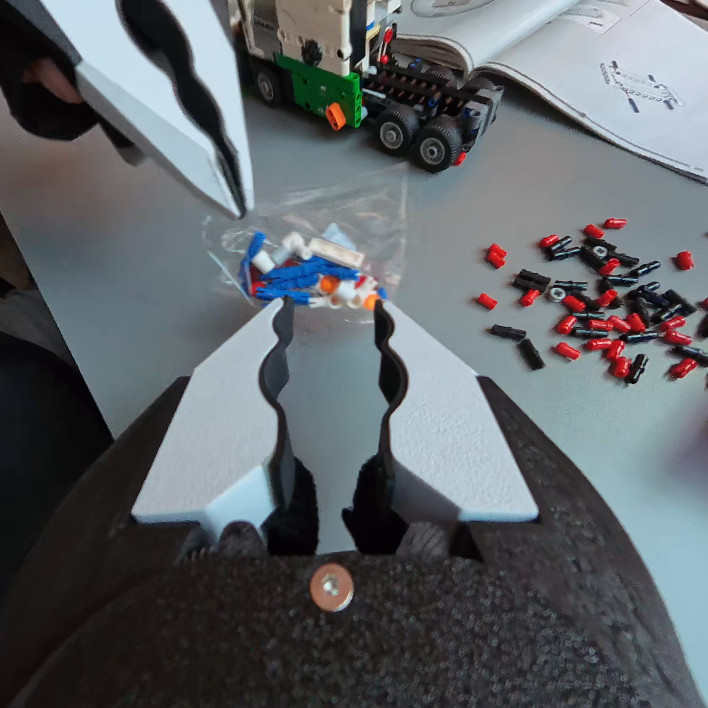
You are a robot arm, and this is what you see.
How far into the scene is the part-built truck at x=350, y=52, counting from the camera? Reply in plain English.
The part-built truck at x=350, y=52 is at a depth of 21.8 centimeters.
How far into the scene is the open instruction booklet at x=580, y=65, counting from the camera? Reply in plain English.
The open instruction booklet at x=580, y=65 is at a depth of 27.9 centimeters.
How far into the scene is point x=675, y=193, counting from the camera? Reply in plain English.
Point x=675, y=193 is at a depth of 23.5 centimeters.
How far into the scene is point x=93, y=123, counting from the camera? Reply in plain English.
Point x=93, y=123 is at a depth of 14.6 centimeters.
How far into the scene is point x=523, y=216, counting from the camera? Reply in plain English.
Point x=523, y=216 is at a depth of 22.9 centimeters.
